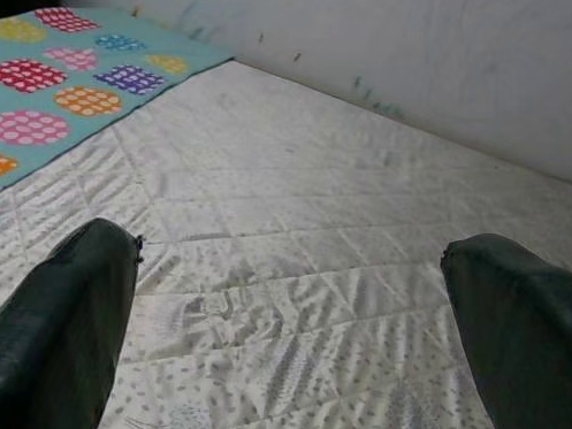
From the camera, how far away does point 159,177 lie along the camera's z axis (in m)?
0.752

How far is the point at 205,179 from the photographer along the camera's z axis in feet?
2.583

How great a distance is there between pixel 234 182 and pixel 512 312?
2.428ft

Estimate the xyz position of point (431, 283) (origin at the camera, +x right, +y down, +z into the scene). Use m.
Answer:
(0.220, 0.106, 0.731)

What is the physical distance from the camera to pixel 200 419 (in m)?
0.438

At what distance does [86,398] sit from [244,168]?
2.592ft

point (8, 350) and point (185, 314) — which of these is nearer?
point (8, 350)

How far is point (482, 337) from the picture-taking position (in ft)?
0.298

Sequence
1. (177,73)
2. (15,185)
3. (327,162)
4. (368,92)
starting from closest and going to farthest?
(15,185) < (327,162) < (177,73) < (368,92)

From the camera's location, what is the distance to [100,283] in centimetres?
7.4

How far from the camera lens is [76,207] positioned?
637 mm

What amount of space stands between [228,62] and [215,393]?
102.8 centimetres

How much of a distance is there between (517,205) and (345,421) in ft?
2.502

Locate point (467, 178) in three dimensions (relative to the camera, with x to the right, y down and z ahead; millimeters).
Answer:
(414, -80, 1107)

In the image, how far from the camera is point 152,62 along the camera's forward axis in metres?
1.132

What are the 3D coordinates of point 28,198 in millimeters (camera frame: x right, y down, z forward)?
(-353, -22, 625)

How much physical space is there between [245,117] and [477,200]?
523mm

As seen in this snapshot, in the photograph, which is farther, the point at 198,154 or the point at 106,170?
the point at 198,154

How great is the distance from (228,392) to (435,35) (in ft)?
3.457

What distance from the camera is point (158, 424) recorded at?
422 mm

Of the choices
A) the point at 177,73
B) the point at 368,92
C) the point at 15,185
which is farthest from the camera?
the point at 368,92

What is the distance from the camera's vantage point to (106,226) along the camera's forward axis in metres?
0.087

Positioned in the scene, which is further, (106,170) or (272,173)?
(272,173)
